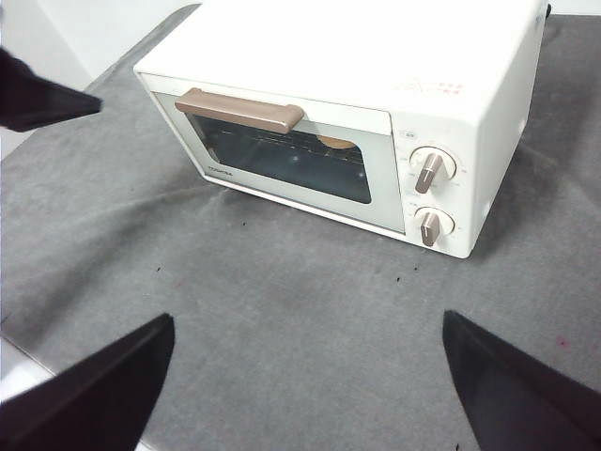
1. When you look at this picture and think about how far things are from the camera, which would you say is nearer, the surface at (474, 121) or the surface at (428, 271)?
The surface at (474, 121).
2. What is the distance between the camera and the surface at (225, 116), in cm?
Roughly 39.1 cm.
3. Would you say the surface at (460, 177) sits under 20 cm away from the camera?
No.
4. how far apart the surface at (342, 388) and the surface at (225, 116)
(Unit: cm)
Roughly 27.6 cm.
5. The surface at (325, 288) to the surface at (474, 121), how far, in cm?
Roughly 24.6 cm.
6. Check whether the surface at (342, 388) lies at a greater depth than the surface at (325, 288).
No.
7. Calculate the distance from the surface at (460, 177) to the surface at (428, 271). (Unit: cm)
Roughly 14.6 cm.
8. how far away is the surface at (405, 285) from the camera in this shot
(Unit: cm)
Roughly 44.7 cm.
